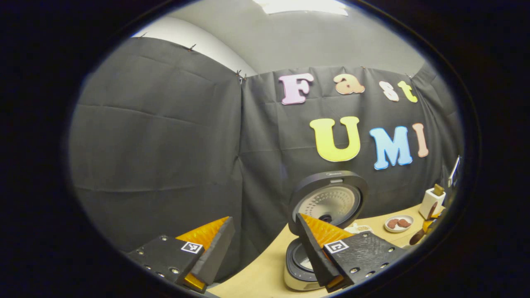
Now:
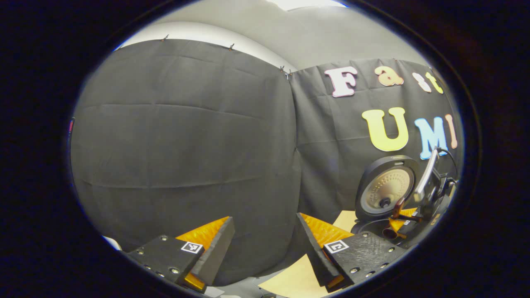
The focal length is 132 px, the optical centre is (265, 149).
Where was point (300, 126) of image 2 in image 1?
[244, 133]
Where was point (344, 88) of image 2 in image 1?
[295, 95]
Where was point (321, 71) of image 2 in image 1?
[275, 77]
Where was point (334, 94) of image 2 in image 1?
[284, 101]
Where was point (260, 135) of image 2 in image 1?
[198, 141]
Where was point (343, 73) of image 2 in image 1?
[298, 80]
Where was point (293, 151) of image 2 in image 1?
[234, 159]
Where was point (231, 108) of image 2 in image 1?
[171, 112]
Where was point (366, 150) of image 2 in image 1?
[311, 160]
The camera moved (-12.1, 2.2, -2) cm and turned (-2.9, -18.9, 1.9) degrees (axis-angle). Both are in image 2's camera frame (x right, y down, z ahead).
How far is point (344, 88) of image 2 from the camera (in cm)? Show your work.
Match in image 1: (295, 95)
Lens distortion: too large to triangulate
Depth by eye ≈ 82.7 cm
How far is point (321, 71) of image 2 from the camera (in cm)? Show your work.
Match in image 1: (275, 77)
Lens distortion: too large to triangulate
Depth by eye ≈ 97.1 cm
